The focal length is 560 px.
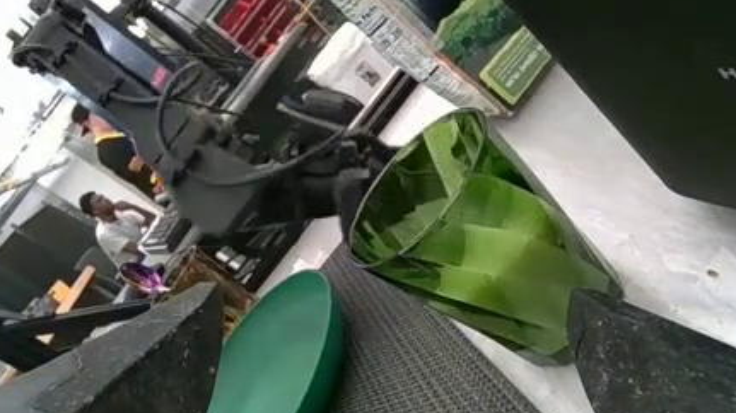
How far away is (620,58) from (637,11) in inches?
1.18

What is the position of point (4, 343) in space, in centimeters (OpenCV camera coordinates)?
(-47.7, 18.0, 69.5)

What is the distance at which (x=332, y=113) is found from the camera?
1.534 ft

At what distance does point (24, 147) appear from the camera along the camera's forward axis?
385.7 cm

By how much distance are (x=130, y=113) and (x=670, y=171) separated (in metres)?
0.409

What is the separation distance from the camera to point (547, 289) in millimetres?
258

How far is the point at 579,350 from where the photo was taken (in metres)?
0.104

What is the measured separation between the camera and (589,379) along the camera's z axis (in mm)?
99

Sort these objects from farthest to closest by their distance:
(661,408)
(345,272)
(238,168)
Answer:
(345,272) → (238,168) → (661,408)

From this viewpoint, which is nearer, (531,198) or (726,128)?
(726,128)

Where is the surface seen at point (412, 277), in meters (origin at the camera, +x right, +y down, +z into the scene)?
(0.019, 0.031, 0.246)

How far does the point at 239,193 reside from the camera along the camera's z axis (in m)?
0.406

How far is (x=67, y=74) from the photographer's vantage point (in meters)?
0.484

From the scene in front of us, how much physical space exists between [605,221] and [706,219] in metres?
0.060

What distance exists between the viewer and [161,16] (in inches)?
59.04

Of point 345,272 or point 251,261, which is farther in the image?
point 251,261

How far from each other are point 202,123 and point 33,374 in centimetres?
40.9

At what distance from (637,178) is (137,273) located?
60.4 centimetres

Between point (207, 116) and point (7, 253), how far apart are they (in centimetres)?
409.6

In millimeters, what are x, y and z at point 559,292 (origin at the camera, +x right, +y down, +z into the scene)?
(89, 40, 261)

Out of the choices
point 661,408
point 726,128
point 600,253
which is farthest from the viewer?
point 600,253

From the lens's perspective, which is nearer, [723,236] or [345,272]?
[723,236]

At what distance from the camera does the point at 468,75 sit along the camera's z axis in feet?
1.577
